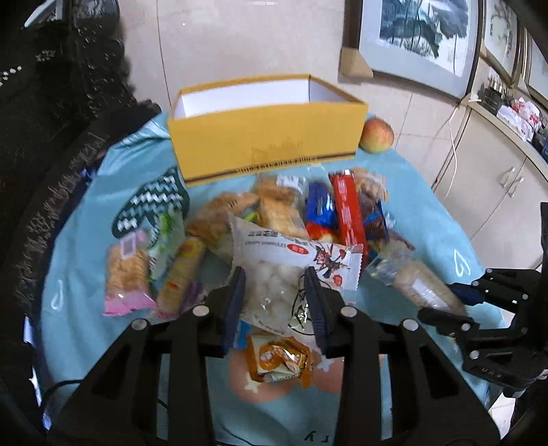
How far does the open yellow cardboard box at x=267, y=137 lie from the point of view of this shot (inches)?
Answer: 12.0
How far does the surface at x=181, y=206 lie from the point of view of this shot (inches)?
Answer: 11.8
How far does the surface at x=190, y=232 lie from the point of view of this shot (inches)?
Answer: 9.9
